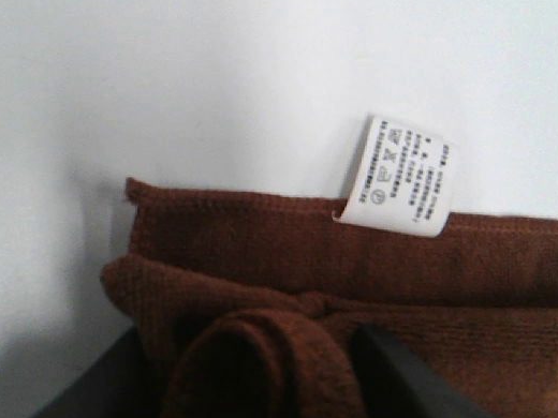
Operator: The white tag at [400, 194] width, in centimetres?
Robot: around 2.6 centimetres
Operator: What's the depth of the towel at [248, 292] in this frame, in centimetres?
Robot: around 11.1 centimetres
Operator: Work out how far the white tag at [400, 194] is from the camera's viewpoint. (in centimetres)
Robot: around 13.9 centimetres
